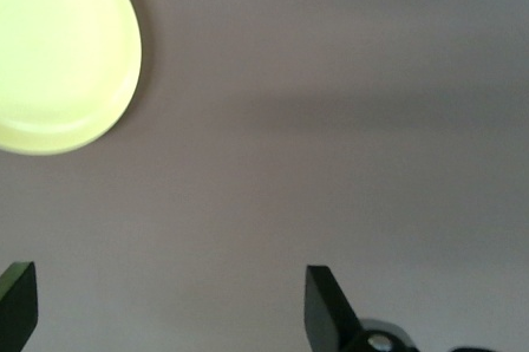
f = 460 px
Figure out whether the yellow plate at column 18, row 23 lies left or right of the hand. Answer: left
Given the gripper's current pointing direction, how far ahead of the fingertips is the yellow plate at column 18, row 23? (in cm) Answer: 20.9 centimetres
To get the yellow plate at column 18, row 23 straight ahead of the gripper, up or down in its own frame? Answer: up
